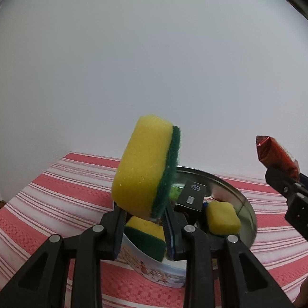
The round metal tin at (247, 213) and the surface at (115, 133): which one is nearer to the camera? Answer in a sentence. Checking the round metal tin at (247, 213) against the surface at (115, 133), the one with less depth is the round metal tin at (247, 213).
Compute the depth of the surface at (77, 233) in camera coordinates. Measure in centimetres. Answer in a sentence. The camera is separated from the surface at (77, 233) by 19.3 cm.
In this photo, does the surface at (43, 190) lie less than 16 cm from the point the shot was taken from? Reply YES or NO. NO
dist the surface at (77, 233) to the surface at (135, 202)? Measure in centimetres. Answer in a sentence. The surface at (77, 233) and the surface at (135, 202) sit about 19.8 cm from each other.
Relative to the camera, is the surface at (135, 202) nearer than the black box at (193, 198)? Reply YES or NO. YES
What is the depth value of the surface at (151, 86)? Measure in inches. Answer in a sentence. The estimated depth of the surface at (151, 86) from the camera is 14.9 in.
